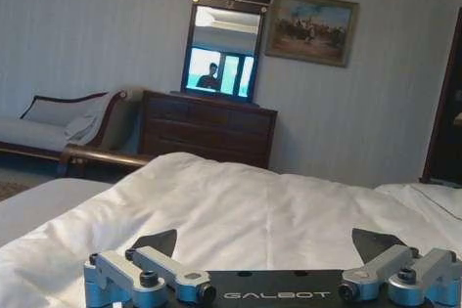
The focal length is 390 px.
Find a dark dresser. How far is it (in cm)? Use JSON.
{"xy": [208, 128], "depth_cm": 334.2}
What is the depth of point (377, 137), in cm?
378.7
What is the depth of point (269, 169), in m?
3.836
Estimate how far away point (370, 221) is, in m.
1.257
